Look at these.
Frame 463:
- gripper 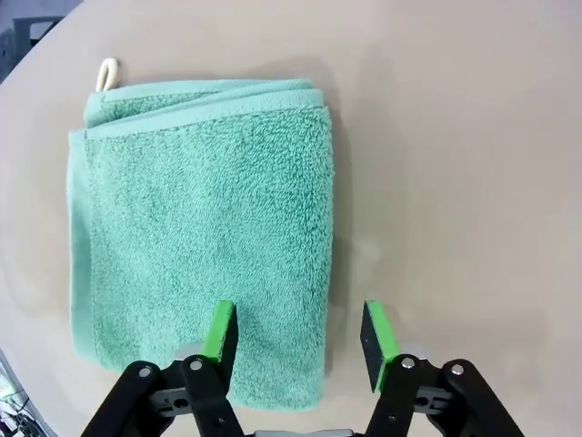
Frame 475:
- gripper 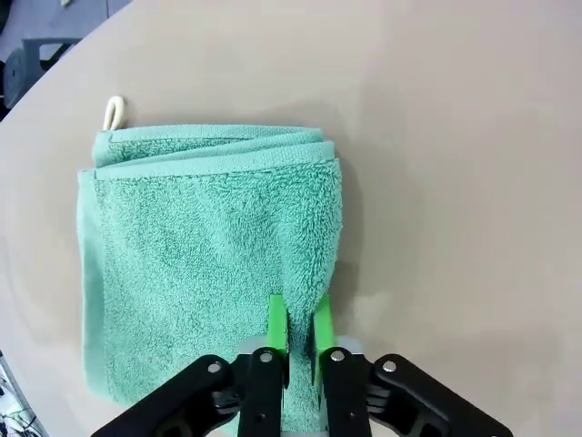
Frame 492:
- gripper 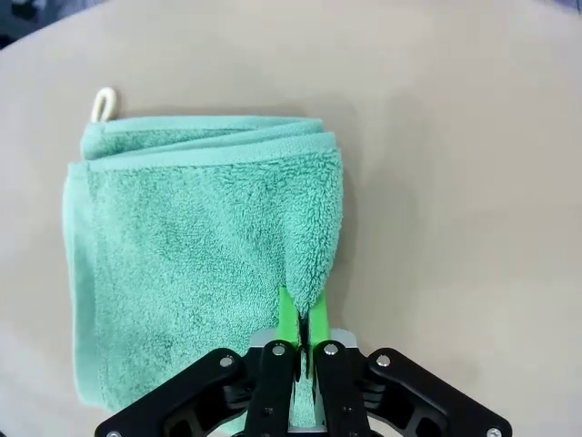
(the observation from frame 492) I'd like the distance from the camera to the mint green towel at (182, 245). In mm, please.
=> 152 mm.
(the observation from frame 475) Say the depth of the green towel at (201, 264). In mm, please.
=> 150 mm.
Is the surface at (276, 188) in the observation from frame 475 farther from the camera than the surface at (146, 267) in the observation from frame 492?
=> Nope.
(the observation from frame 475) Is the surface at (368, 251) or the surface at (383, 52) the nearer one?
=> The surface at (383, 52).
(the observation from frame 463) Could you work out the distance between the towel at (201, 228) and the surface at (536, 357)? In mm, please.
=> 200 mm.
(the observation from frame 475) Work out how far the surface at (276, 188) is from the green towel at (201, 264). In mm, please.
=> 54 mm.
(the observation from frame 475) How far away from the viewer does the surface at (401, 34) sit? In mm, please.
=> 122 mm.
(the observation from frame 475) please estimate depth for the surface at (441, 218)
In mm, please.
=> 137 mm.
